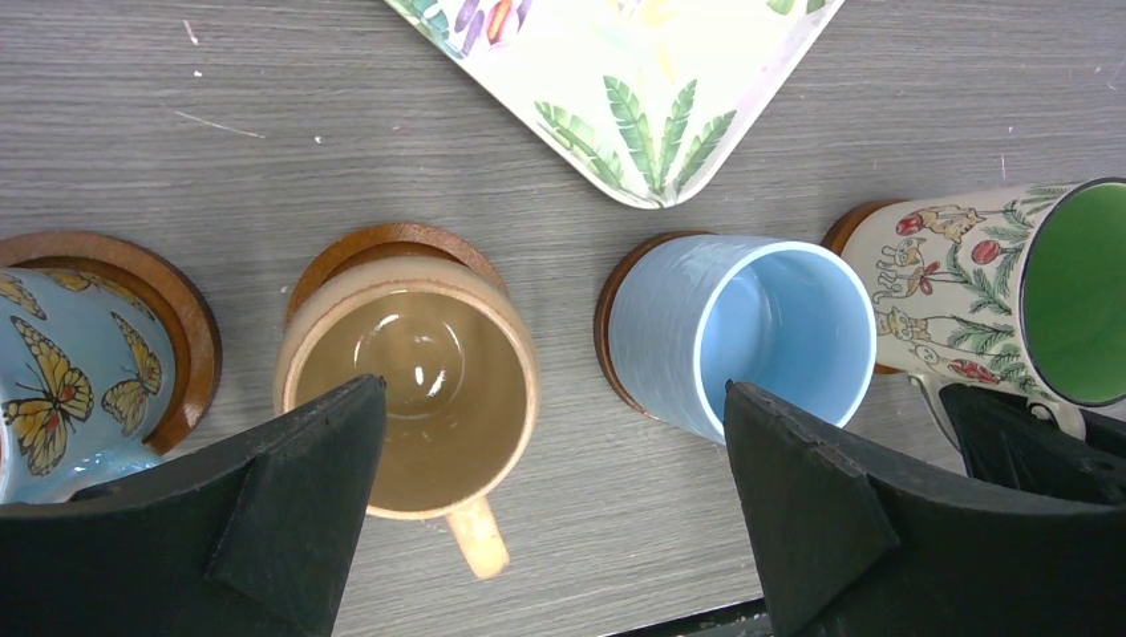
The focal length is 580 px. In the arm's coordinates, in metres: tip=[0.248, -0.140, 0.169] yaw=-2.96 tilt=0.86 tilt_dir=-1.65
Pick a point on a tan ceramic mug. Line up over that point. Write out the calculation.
Tan ceramic mug: pixel (404, 317)
Where the gripper would land: (504, 362)
Error right in the picture ≈ -0.035 m
Error up in the picture ≈ 0.015 m
Picture right, in the arm's axes = (cos(yaw), sin(yaw)) = (cos(-2.96), sin(-2.96)) = (-0.984, -0.181)
Picture up, in the arm's axes = (-sin(yaw), cos(yaw)) = (0.181, -0.984)
Move = error right × picture right + error up × picture up = -0.035 × (-0.984, -0.181) + 0.015 × (0.181, -0.984) = (0.037, -0.008) m
Target = tip + move = (0.248, -0.140) + (0.037, -0.008) = (0.285, -0.148) m
Length of the move = √(0.037² + (-0.008)²) = 0.038 m
Already lined up (within 0.02 m)? 0.038 ≥ 0.02, so no
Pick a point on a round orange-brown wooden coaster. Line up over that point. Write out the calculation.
Round orange-brown wooden coaster: pixel (92, 252)
Where the gripper would land: (504, 362)
Error right in the picture ≈ -0.163 m
Error up in the picture ≈ 0.044 m
Picture right, in the arm's axes = (cos(yaw), sin(yaw)) = (cos(-2.96), sin(-2.96)) = (-0.984, -0.181)
Picture up, in the arm's axes = (-sin(yaw), cos(yaw)) = (0.181, -0.984)
Move = error right × picture right + error up × picture up = -0.163 × (-0.984, -0.181) + 0.044 × (0.181, -0.984) = (0.168, -0.014) m
Target = tip + move = (0.248, -0.140) + (0.168, -0.014) = (0.416, -0.154) m
Length of the move = √(0.168² + (-0.014)²) = 0.169 m
Already lined up (within 0.02 m)? 0.169 ≥ 0.02, so no
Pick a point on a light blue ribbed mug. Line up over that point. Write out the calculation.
Light blue ribbed mug: pixel (776, 324)
Where the gripper would land: (504, 362)
Error right in the picture ≈ 0.161 m
Error up in the picture ≈ 0.008 m
Picture right, in the arm's axes = (cos(yaw), sin(yaw)) = (cos(-2.96), sin(-2.96)) = (-0.984, -0.181)
Picture up, in the arm's axes = (-sin(yaw), cos(yaw)) = (0.181, -0.984)
Move = error right × picture right + error up × picture up = 0.161 × (-0.984, -0.181) + 0.008 × (0.181, -0.984) = (-0.157, -0.037) m
Target = tip + move = (0.248, -0.140) + (-0.157, -0.037) = (0.091, -0.177) m
Length of the move = √((-0.157)² + (-0.037)²) = 0.161 m
Already lined up (within 0.02 m)? 0.161 ≥ 0.02, so no
